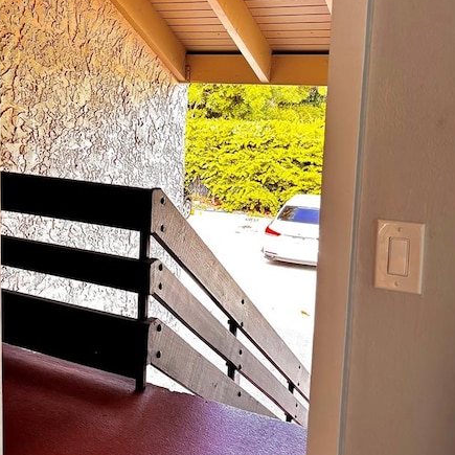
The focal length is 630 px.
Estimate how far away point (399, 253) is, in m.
1.035
